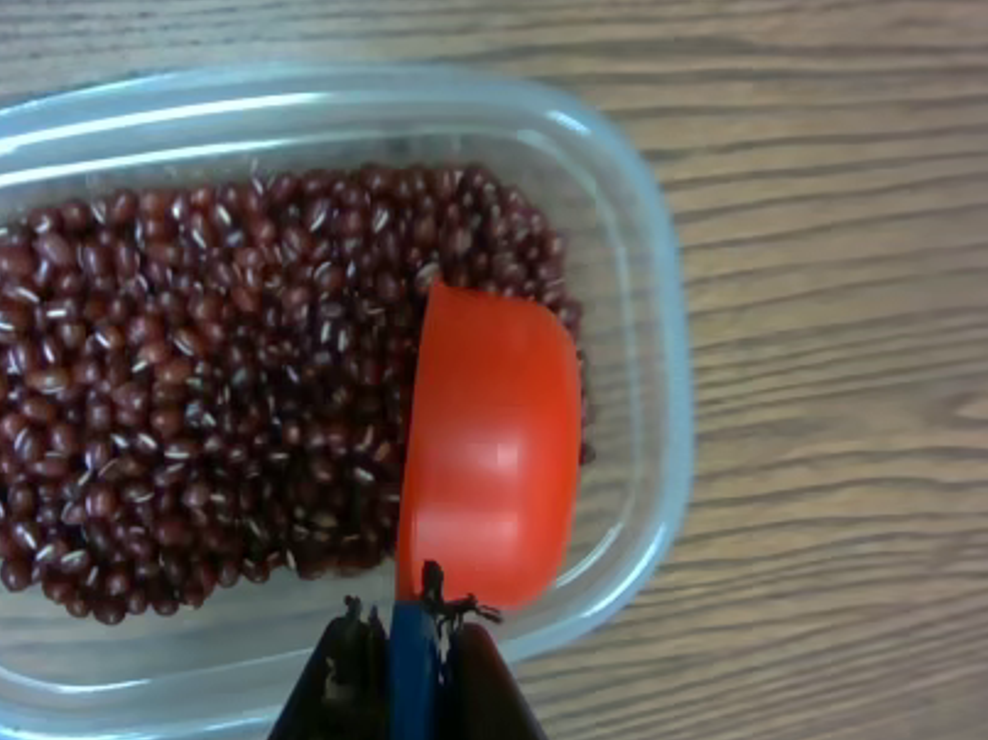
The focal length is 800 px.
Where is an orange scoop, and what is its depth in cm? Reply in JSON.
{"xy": [496, 395], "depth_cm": 13.4}
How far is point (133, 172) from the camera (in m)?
0.149
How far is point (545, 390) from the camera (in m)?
0.137
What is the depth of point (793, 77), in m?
0.235
